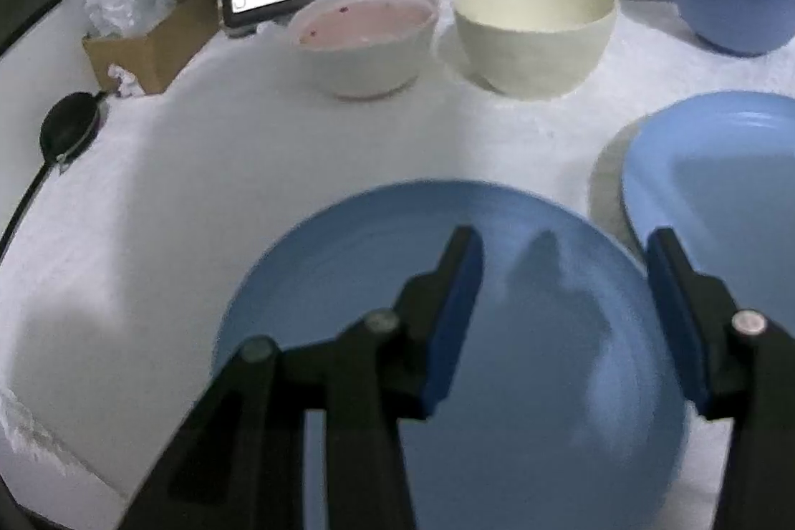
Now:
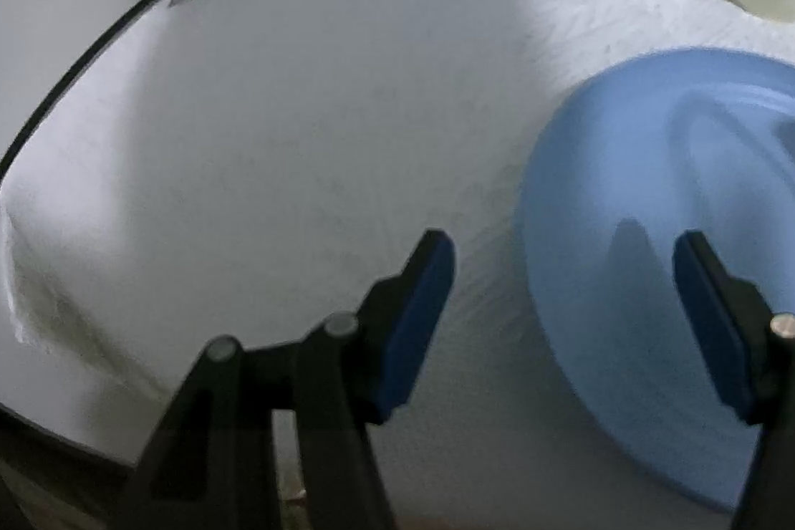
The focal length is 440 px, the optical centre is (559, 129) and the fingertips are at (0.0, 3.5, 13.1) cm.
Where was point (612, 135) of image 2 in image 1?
[306, 277]
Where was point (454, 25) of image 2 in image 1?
[226, 184]
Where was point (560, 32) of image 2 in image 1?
[293, 183]
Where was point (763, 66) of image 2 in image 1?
[440, 194]
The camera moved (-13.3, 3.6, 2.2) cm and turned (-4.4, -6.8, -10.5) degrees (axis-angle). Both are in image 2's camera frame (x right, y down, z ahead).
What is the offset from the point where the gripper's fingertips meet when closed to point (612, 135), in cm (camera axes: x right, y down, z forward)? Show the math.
In image 1: (306, 277)
Lens distortion: too large to triangulate
Depth ≈ 16.5 cm
Right of the camera = (x − centre x) × depth / focal length = (612 − 559) × 16.5 / 440 = 2.0 cm
Down from the camera = (y − centre y) × depth / focal length = (135 − 129) × 16.5 / 440 = 0.2 cm
From the fingertips = (right, down, depth) − fingertips = (2.0, 0.2, 16.5) − (0.0, 3.5, 13.1) = (2.0, -3.3, 3.4) cm
Between the fingers? no
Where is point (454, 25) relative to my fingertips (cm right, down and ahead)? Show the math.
In image 1: (226, 184)
Lens distortion: too large to triangulate
Depth ≈ 22.7 cm
Right of the camera ≈ -5.6 cm
Down from the camera ≈ -5.6 cm
From the fingertips = (right, down, depth) − fingertips = (-5.6, -5.6, 22.7) − (0.0, 3.5, 13.1) = (-5.6, -9.1, 9.6) cm
Between the fingers? no
